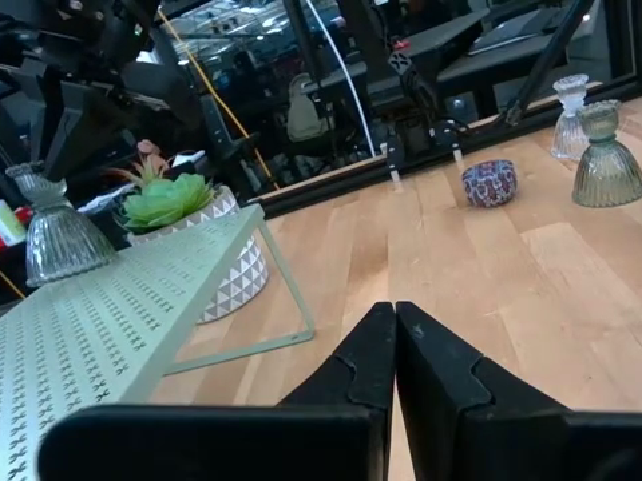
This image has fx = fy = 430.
Input: Need the left-right offset of the white patterned pot at 244,282 wrt the fingertips. Measure in m. Round it. Reply in plain English.
Output: About 0.14 m left.
Input: Tell me whether the jaws would still fall short of the white patterned pot at 244,282 once pushed 0.8 m along their axis.
Output: No.
